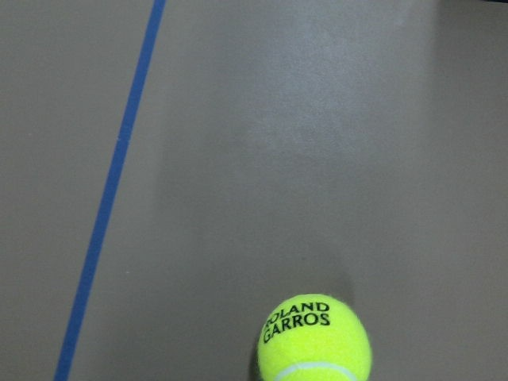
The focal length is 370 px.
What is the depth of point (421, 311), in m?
0.262
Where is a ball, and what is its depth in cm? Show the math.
Location: (313, 337)
Edges: (259, 337), (367, 337)
Size in the image = 367 - 259 = 108 px
Physical size: about 6.5 cm
Distance = focal length * physical size / size in the image = 370 * 6.5 / 108 = 22.3 cm
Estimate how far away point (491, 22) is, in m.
0.302
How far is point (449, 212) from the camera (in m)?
0.275
